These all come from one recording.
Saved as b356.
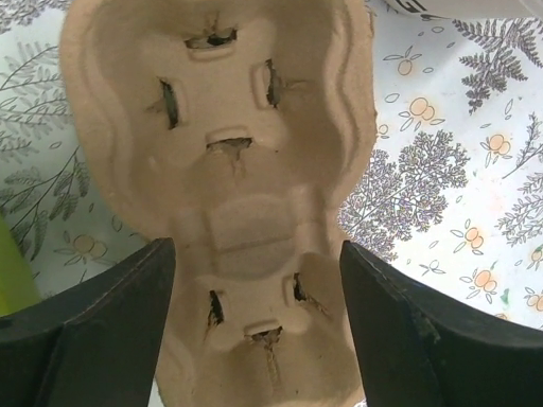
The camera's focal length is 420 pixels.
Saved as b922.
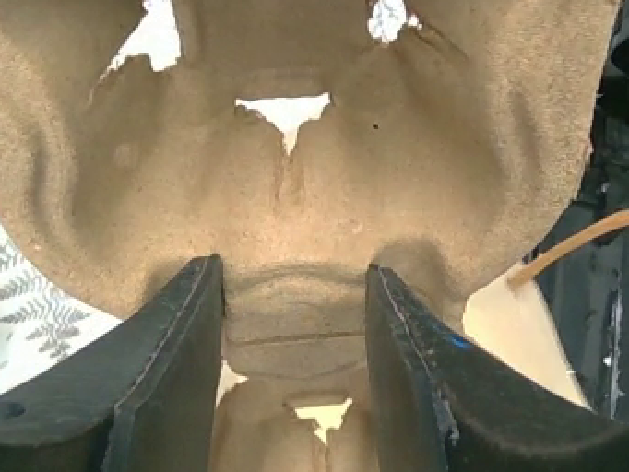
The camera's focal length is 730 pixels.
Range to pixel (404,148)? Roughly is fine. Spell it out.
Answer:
one hundred forty-four millimetres
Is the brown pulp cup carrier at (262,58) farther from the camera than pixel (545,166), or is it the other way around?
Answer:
the brown pulp cup carrier at (262,58)
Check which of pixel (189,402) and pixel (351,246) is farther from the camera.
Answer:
pixel (351,246)
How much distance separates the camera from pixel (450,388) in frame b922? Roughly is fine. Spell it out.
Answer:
eighty-five millimetres
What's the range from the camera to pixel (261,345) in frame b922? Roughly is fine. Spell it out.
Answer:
one hundred fifty-nine millimetres
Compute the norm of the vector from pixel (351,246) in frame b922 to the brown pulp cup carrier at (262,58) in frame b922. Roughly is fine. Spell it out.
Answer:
forty-three millimetres
